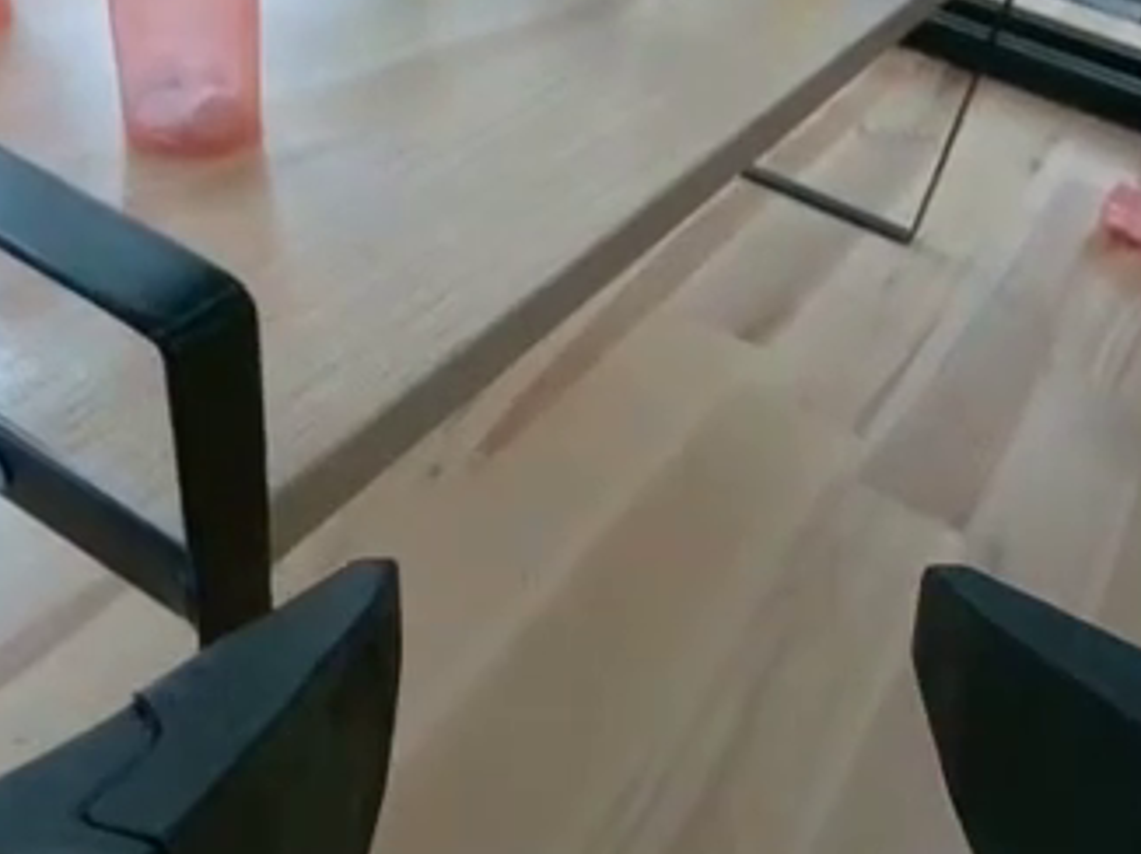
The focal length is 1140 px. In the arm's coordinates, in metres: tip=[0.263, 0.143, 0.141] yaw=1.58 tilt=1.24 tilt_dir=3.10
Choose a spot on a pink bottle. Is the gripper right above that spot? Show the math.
Pink bottle: pixel (162, 33)
Going straight down, the gripper lands: below the image
Offset right in the image ≈ -0.077 m
Offset up in the image ≈ 0.105 m
Image right, in the arm's axes = (cos(yaw), sin(yaw)) = (cos(1.58), sin(1.58)) = (-0.009, 1.000)
Image up, in the arm's axes = (-sin(yaw), cos(yaw)) = (-1.000, -0.009)
Move = offset right × image right + offset up × image up = -0.077 × (-0.009, 1.000) + 0.105 × (-1.000, -0.009) = (-0.104, -0.078) m
Target = tip + move = (0.263, 0.143) + (-0.104, -0.078) = (0.159, 0.065) m
Distance to move = √((-0.104)² + (-0.078)²) = 0.130 m
Lined up (within 0.02 m)? 0.130 ≥ 0.02, so no
